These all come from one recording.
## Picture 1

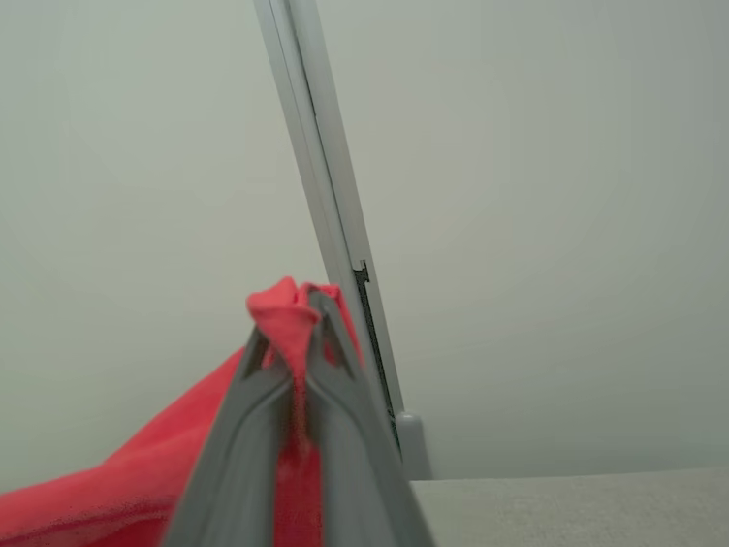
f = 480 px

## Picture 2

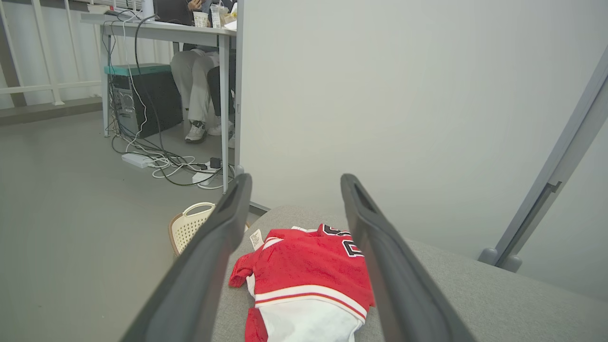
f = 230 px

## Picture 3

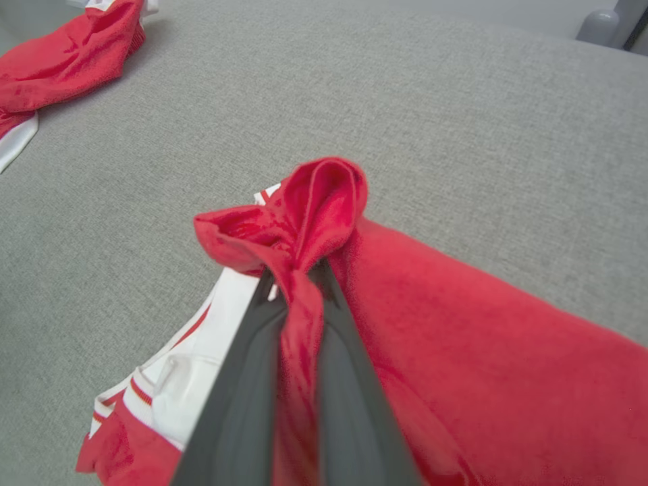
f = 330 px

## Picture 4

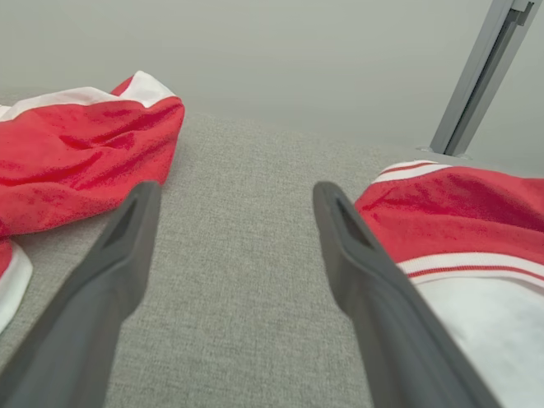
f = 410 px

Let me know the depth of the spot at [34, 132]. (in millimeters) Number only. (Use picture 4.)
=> 262
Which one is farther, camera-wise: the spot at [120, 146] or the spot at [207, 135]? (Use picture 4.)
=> spot at [207, 135]
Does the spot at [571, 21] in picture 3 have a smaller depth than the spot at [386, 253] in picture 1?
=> Yes.
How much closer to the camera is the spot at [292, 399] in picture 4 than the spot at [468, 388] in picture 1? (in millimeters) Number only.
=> 532
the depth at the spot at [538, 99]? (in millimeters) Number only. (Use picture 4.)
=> 673
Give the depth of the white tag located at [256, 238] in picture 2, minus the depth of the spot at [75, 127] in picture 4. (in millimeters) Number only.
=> 206
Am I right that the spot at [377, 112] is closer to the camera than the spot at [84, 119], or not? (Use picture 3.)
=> Yes.
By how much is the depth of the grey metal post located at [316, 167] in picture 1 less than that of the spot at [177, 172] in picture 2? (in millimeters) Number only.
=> 900
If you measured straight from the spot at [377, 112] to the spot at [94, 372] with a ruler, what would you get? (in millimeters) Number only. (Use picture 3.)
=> 238
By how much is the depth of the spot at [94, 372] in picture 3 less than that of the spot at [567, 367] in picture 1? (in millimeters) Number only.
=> 500
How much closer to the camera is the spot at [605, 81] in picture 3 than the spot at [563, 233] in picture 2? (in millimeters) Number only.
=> 413
